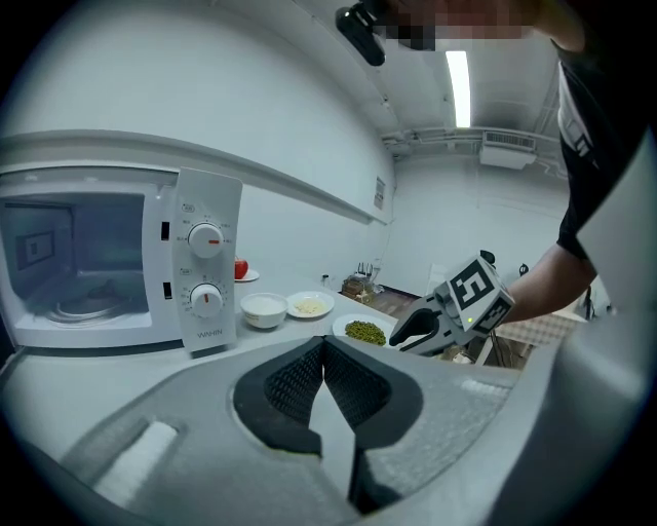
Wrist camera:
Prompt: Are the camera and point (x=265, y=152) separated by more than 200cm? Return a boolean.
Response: False

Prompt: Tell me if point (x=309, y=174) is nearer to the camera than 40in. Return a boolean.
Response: False

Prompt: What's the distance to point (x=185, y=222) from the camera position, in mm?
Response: I'd say 138mm.

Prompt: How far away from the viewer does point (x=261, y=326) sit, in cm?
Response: 27.0cm from the camera.

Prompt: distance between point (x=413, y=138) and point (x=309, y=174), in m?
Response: My estimate is 2.128m.

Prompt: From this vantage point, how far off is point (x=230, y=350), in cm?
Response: Estimated at 20.8cm.

